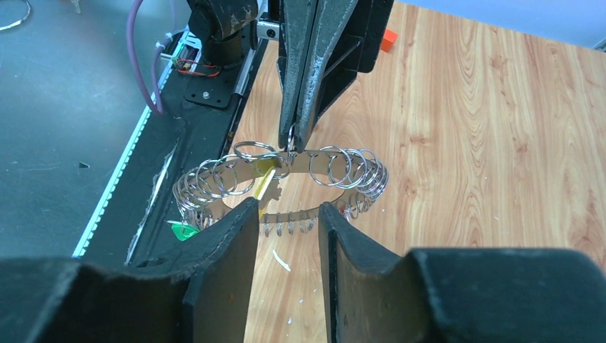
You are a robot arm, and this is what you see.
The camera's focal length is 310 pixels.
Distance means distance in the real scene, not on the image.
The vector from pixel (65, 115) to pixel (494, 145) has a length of 672 mm.
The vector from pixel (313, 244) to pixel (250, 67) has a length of 309 mm.
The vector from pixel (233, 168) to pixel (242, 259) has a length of 68 mm.
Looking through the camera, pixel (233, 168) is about 166 mm away.
